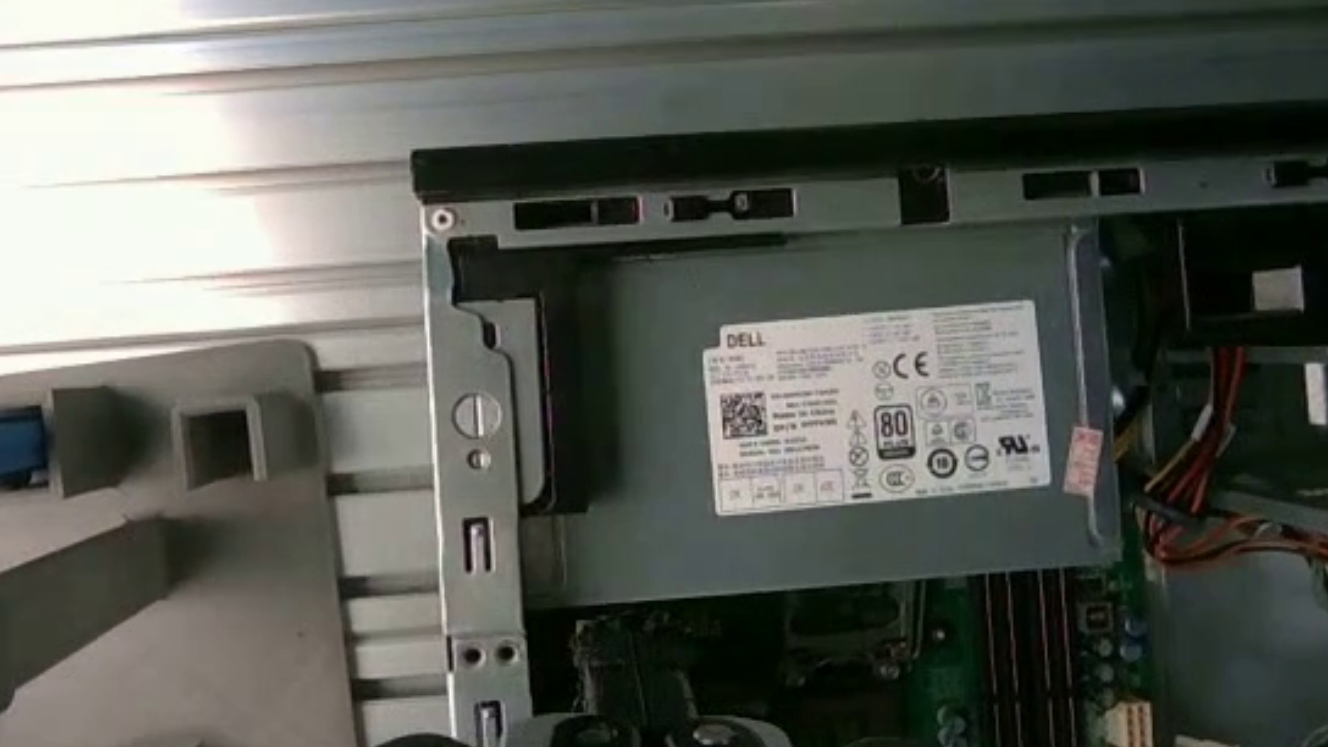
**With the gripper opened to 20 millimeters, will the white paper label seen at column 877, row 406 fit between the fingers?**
nope

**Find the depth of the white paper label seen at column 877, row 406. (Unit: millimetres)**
218 millimeters

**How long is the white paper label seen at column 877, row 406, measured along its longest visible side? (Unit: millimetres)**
77 millimeters

